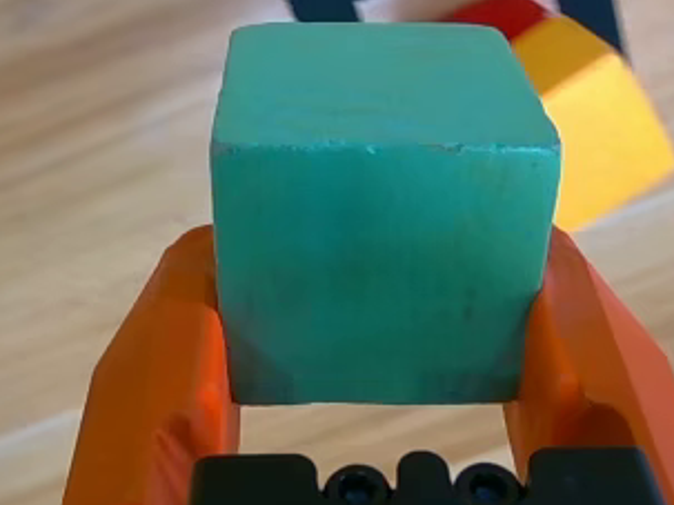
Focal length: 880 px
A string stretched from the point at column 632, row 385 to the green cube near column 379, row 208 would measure 3 centimeters.
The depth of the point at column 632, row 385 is 10 centimeters.
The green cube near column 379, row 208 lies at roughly 10 centimeters from the camera.
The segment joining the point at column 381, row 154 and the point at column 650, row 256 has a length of 27 centimeters.
